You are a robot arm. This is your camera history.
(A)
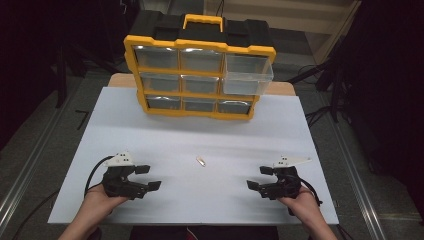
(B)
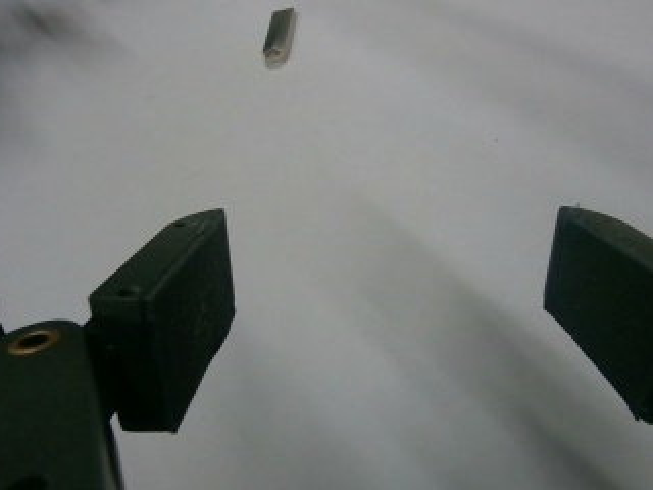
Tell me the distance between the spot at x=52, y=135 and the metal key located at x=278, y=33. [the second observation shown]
Best guess: 140 mm.
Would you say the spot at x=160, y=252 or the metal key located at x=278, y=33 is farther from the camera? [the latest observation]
The metal key located at x=278, y=33, by depth.
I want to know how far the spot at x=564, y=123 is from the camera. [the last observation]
Looks like 156 mm.
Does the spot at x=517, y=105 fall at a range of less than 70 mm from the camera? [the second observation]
Nope.
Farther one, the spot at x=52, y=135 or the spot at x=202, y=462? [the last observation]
That would be the spot at x=52, y=135.
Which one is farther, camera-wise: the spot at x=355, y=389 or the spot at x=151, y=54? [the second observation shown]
I think the spot at x=151, y=54.
